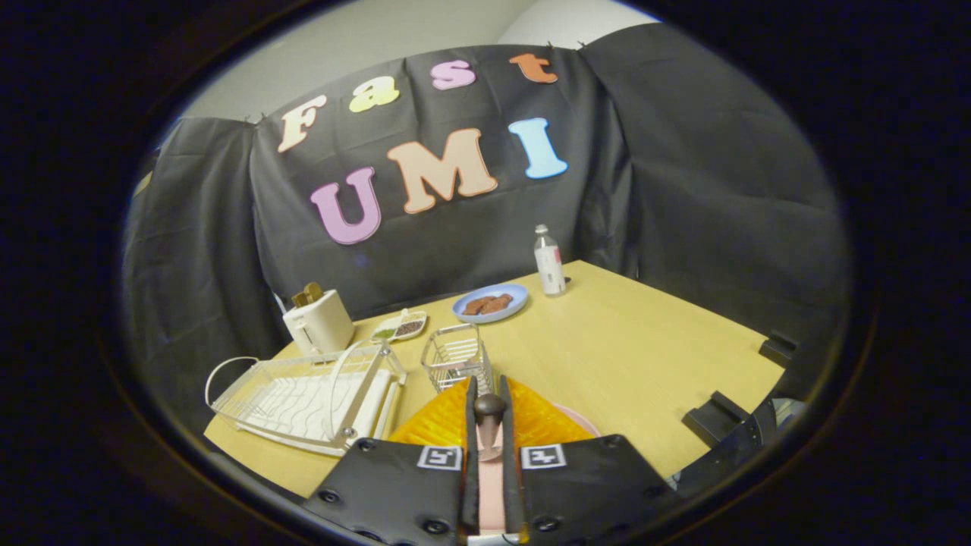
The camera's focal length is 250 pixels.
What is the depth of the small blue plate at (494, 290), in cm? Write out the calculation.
Real size ≈ 21.1 cm
Edge pixels: (453, 313), (528, 294)
Size in the image = √((528 − 453)² + (313 − 294)²) = 77 px
Distance from the camera = focal length × real size ÷ size in the image = 250 × 21.1 ÷ 77 = 68.5 cm
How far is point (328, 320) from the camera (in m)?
0.570
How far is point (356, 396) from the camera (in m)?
0.258
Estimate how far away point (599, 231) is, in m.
0.934
